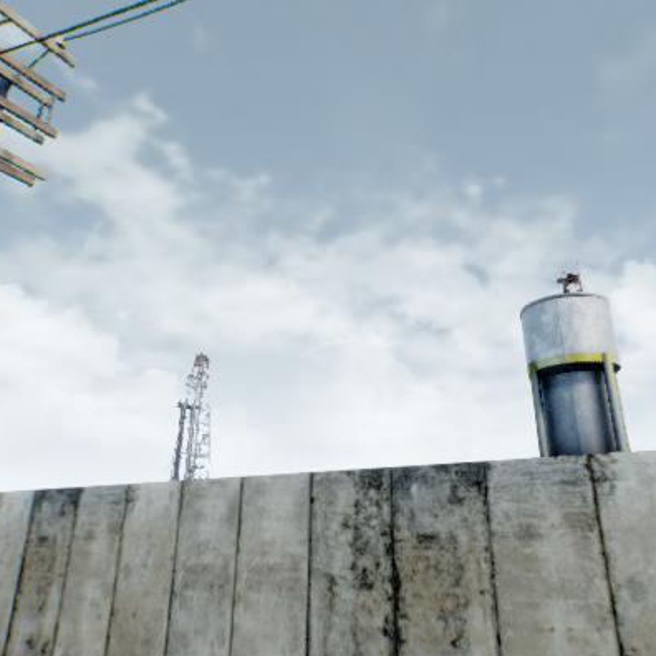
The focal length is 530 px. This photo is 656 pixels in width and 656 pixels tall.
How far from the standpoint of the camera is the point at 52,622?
9.32 m

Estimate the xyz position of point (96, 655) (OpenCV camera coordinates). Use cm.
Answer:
(-347, 502, 859)

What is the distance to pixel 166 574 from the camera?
329 inches

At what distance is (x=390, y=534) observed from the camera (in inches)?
261

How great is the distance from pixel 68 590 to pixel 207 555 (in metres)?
3.01

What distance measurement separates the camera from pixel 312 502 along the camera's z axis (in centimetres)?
737

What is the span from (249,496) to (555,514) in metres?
4.32

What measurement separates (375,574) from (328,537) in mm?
798

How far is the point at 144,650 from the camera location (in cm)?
814

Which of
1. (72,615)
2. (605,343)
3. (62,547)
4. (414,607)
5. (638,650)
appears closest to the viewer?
(638,650)

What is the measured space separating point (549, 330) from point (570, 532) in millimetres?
19334

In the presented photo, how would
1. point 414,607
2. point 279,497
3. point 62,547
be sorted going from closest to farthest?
1. point 414,607
2. point 279,497
3. point 62,547

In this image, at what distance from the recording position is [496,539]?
594 cm

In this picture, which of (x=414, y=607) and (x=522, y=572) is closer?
(x=522, y=572)

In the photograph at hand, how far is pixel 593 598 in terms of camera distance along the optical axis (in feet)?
17.3

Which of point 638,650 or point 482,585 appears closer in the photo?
point 638,650

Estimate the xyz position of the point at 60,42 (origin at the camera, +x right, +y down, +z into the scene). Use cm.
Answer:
(-367, -398, 774)

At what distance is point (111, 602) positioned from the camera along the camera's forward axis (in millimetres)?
8755

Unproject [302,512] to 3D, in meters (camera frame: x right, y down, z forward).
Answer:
(-0.31, 2.55, 7.41)

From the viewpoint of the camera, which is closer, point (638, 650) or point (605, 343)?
point (638, 650)

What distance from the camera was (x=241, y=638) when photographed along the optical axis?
24.1 ft

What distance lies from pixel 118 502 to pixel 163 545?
1.33 meters

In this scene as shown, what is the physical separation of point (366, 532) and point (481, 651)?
1.85 m
